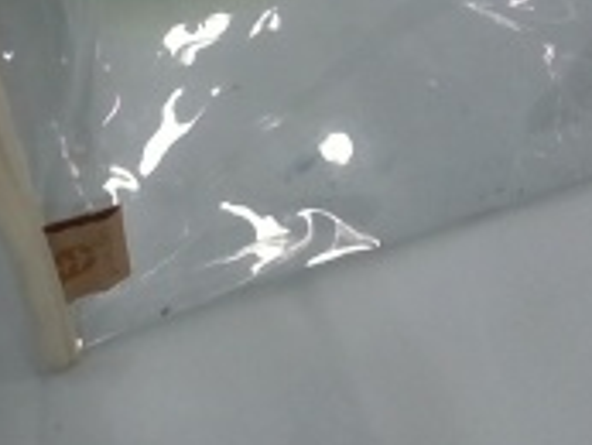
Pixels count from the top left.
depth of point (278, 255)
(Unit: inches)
8.5 in
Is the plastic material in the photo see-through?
Yes, it's see-through.
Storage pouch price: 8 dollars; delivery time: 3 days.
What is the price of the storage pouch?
8 dollars
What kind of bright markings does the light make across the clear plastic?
The light makes irregular, shiny white patches and streaks on the plastic.
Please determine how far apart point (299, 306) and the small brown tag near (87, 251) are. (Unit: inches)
2.6 in
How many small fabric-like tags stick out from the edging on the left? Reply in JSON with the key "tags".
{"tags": 1}
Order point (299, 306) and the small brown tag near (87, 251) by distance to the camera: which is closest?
the small brown tag near (87, 251)
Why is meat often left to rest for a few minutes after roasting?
Resting lets the juices settle back through the meat so fewer run out when it is cut.
